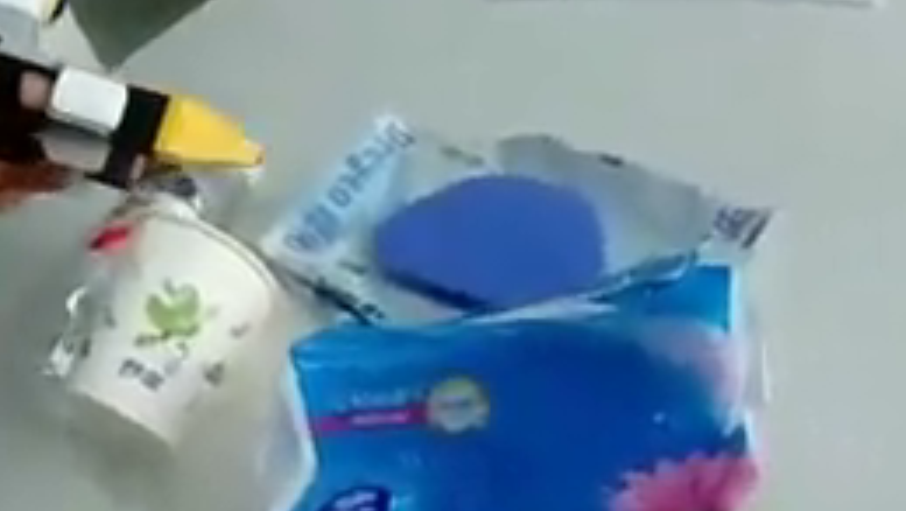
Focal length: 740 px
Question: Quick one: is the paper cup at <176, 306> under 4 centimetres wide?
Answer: No.

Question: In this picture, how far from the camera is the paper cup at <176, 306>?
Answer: 274 millimetres.

